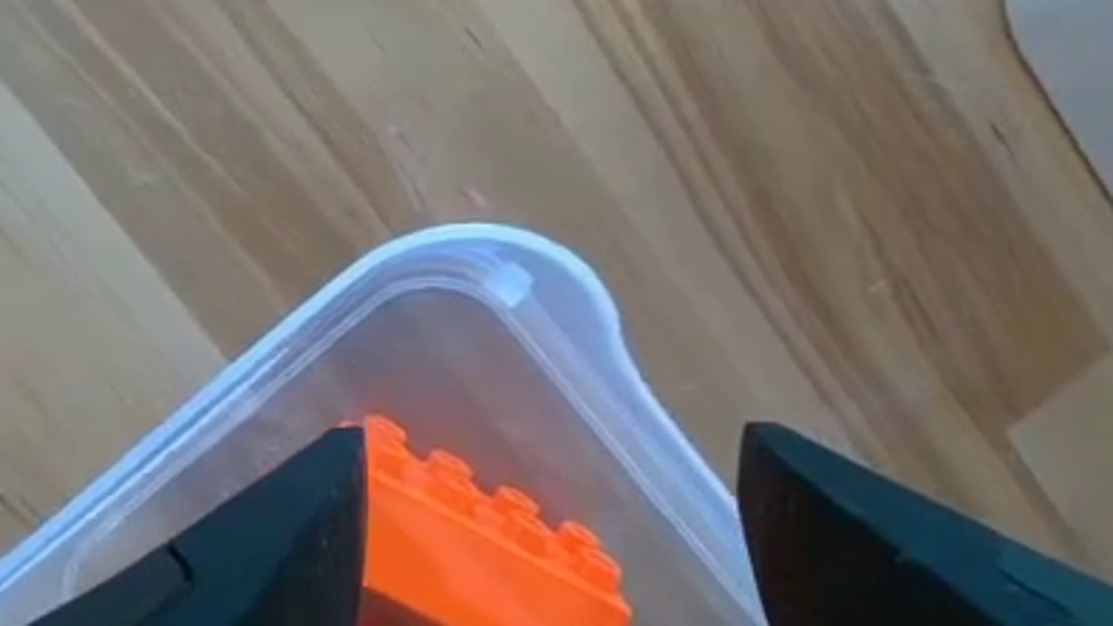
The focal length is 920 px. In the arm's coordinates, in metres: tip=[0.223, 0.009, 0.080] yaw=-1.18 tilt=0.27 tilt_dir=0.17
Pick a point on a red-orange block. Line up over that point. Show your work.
Red-orange block: at (511, 576)
Spot straight below the gripper: (495, 350)
Error right in the picture ~ 0.001 m
Error up in the picture ~ -0.038 m
Picture right, in the arm's axes = (cos(yaw), sin(yaw)) = (cos(-1.18), sin(-1.18)) = (0.381, -0.925)
Picture up, in the arm's axes = (-sin(yaw), cos(yaw)) = (0.925, 0.381)
Move = error right * picture right + error up * picture up = 0.001 * (0.381, -0.925) + (-0.038) * (0.925, 0.381) = (-0.035, -0.015) m
Target = tip + move = (0.223, 0.009) + (-0.035, -0.015) = (0.188, -0.006) m
Length of the move = sqrt((-0.035)**2 + (-0.015)**2) = 0.038 m
Lined up to begin with (within 0.02 m)? 0.038 >= 0.02, so no
